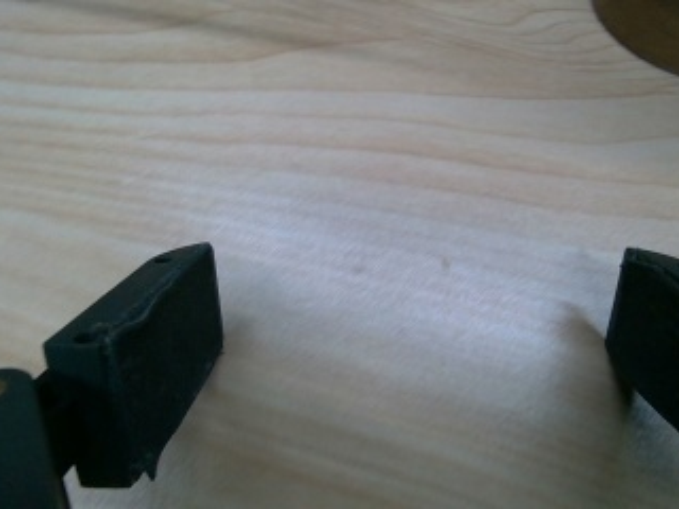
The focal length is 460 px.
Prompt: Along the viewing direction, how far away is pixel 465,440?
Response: The camera's distance to pixel 465,440 comes out to 89 mm.

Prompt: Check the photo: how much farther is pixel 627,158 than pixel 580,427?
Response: The depth gap between pixel 580,427 and the farther pixel 627,158 is 28 mm.

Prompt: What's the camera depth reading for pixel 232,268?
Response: Pixel 232,268 has a depth from the camera of 110 mm.

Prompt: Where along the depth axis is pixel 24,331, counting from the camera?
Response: Pixel 24,331 appears at a camera distance of 106 mm.

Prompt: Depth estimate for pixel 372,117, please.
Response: The depth of pixel 372,117 is 127 mm.

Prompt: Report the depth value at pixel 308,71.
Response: The camera is separated from pixel 308,71 by 137 mm.

